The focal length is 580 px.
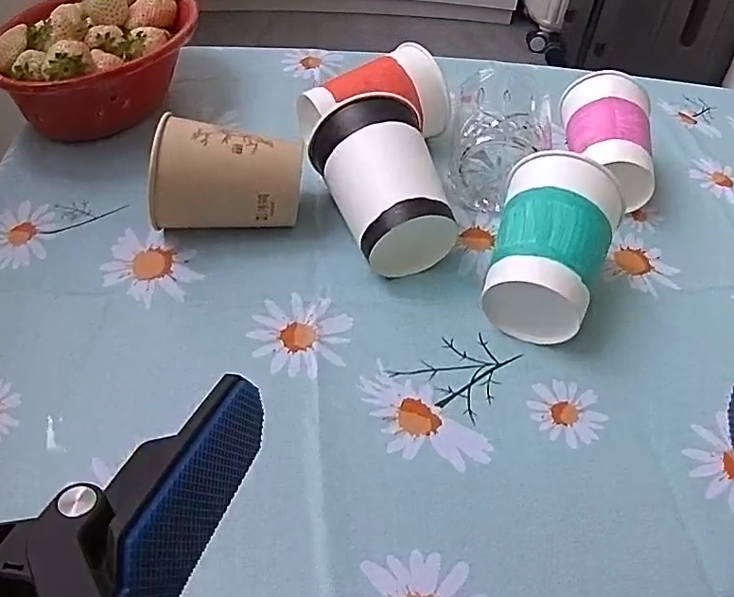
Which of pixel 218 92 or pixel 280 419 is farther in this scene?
pixel 218 92

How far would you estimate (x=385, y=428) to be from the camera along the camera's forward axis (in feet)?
0.910

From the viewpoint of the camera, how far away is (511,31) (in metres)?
1.546

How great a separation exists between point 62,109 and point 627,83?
0.414 meters

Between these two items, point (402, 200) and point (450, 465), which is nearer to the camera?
point (450, 465)

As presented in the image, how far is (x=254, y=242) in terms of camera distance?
35.3 centimetres

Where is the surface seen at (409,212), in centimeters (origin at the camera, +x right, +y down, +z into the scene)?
(2.2, -4.5, 30.2)

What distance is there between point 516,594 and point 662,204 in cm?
31.2

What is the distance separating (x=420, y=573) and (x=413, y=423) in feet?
0.248

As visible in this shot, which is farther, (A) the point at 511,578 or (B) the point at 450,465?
(B) the point at 450,465

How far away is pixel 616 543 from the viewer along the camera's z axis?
0.236 m

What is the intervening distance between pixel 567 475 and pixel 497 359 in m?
0.074

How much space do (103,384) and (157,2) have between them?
30.7 centimetres

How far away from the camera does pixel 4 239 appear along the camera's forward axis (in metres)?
0.339

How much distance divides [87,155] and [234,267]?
0.170 metres

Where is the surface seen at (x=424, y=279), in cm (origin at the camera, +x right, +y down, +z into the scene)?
(3.3, -1.1, 34.1)

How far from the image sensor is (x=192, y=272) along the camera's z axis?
335 mm

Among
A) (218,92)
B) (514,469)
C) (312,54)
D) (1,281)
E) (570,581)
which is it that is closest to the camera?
(570,581)

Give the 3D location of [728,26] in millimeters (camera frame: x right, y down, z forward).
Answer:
(809, -615, 1041)

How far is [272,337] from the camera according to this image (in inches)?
12.16

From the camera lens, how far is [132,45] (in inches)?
14.81

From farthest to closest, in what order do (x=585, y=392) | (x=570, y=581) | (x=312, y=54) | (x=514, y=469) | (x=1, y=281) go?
(x=312, y=54) → (x=1, y=281) → (x=585, y=392) → (x=514, y=469) → (x=570, y=581)

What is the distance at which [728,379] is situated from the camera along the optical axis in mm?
295
